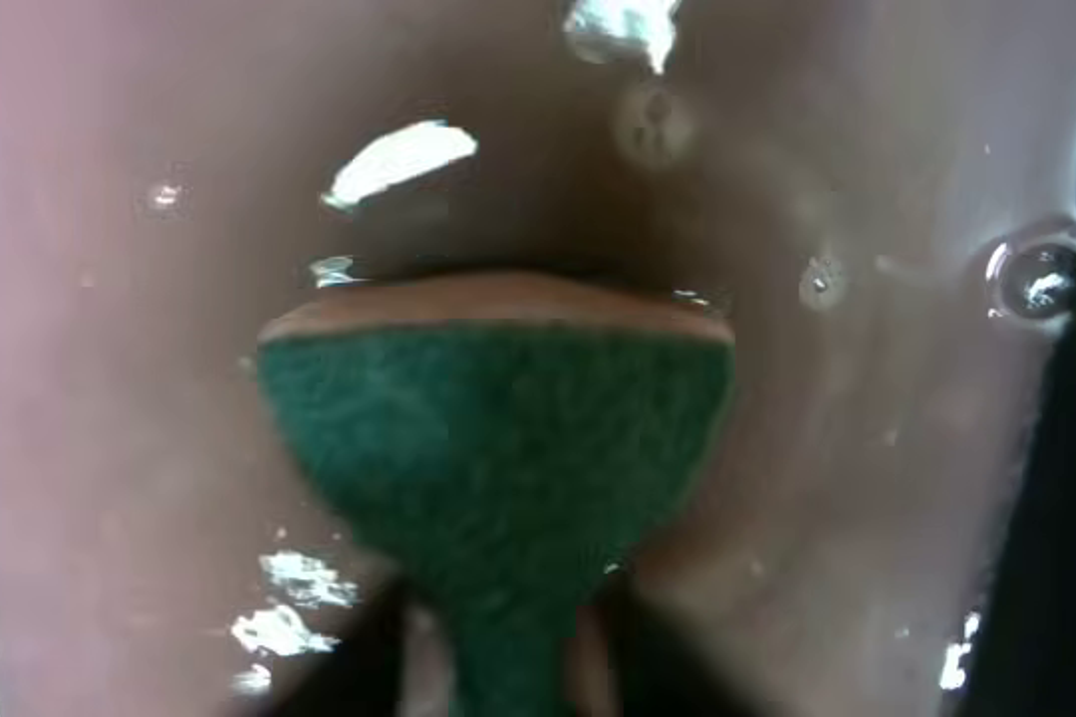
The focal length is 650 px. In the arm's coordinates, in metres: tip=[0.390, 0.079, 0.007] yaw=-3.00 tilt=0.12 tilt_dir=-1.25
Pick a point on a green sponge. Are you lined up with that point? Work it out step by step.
Green sponge: at (501, 441)
Where the gripper would land: (504, 593)
Gap right in the picture ≈ 0.000 m
Gap up in the picture ≈ 0.029 m
Picture right, in the arm's axes = (cos(yaw), sin(yaw)) = (cos(-3.00), sin(-3.00)) = (-0.990, -0.141)
Picture up, in the arm's axes = (-sin(yaw), cos(yaw)) = (0.141, -0.990)
Move = gap right × picture right + gap up × picture up = 0.000 × (-0.990, -0.141) + 0.029 × (0.141, -0.990) = (0.004, -0.029) m
Goal = tip + move = (0.390, 0.079) + (0.004, -0.029) = (0.394, 0.050) m
Distance to move = √(0.004² + (-0.029)²) = 0.029 m
Lined up (within 0.02 m)? 0.029 ≥ 0.02, so no
